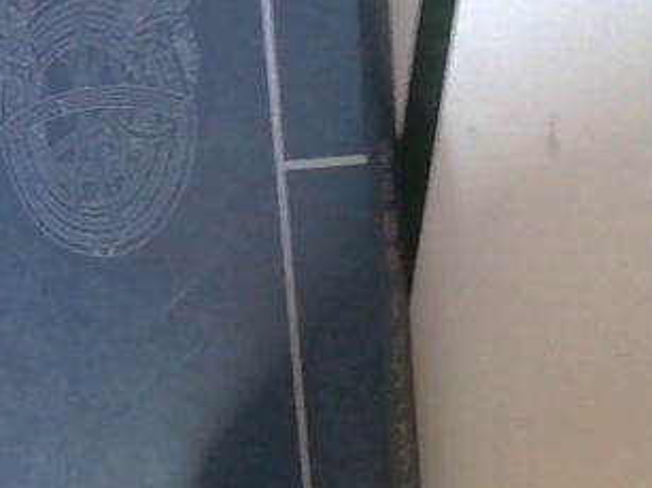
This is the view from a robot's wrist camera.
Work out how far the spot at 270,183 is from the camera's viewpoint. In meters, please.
0.088

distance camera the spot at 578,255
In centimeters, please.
8.1

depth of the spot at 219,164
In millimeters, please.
91

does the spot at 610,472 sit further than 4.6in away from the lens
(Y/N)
N.

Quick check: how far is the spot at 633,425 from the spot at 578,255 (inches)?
0.7

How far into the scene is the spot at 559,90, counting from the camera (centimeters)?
8.0

